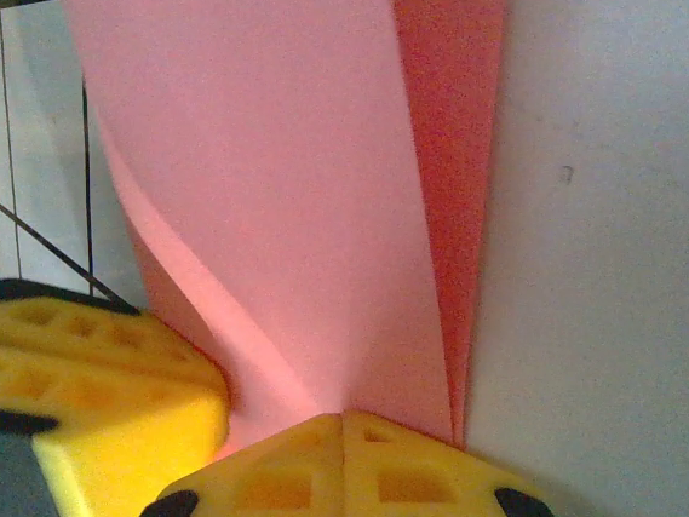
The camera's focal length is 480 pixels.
Operator: Tell me the distance between the camera and the surface at <229, 507>. Report lengths in m.
Robot: 0.060 meters
Operator: Find the depth of the surface at <154, 458>. Report lengths in m.
Robot: 0.097 meters
Operator: Which has the lower depth value, the surface at <304, 305> or the surface at <447, 11>?
Robot: The surface at <447, 11>
Operator: Depth estimate for the surface at <385, 250>, please. Report lengths in m.
Robot: 0.073 meters
Operator: Depth of the surface at <68, 142> from the viewer in m?
Robot: 0.157 meters
Operator: So how far away from us is the surface at <120, 151> in this picture in m?
Robot: 0.127 meters
